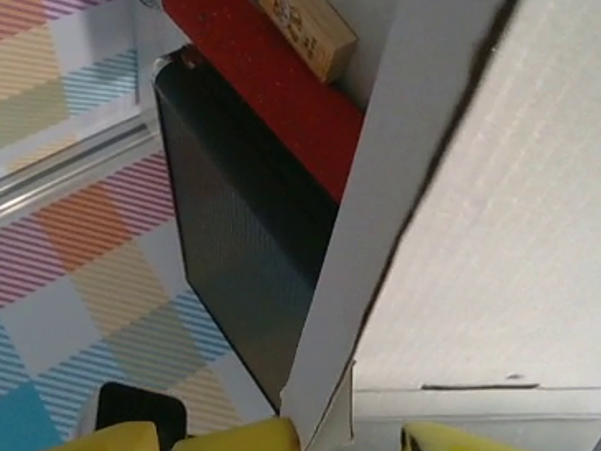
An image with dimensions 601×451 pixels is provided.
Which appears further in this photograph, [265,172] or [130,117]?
[130,117]

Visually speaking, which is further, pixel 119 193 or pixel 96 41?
pixel 119 193

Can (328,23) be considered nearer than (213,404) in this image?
Yes

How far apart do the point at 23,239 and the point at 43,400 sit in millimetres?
187

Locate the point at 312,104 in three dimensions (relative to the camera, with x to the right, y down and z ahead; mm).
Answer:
(5, -59, 317)

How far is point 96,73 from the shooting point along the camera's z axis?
0.650m

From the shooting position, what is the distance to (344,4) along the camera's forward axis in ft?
0.976

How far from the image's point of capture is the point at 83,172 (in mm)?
762

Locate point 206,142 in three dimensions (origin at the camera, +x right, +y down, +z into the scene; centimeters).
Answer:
(-5.2, -4.6, 35.7)

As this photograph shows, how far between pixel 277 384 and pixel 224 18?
11.00 inches

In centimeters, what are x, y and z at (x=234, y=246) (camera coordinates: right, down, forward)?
(-4.2, 1.3, 40.7)

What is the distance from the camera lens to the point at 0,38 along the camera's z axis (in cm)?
52.2

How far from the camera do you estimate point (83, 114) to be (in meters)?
0.708

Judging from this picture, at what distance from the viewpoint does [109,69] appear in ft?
2.156

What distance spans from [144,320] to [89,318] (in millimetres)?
61

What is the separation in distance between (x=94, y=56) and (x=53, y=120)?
10.2 centimetres

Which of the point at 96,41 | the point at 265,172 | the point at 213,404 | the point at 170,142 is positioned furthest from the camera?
the point at 213,404

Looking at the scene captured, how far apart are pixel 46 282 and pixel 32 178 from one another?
0.124m

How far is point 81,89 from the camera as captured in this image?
661 mm

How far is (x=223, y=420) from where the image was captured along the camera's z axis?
72.6 cm

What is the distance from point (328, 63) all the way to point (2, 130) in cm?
46.4

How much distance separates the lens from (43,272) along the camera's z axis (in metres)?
0.736

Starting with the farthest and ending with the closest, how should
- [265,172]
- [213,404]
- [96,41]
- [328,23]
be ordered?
[213,404], [96,41], [265,172], [328,23]
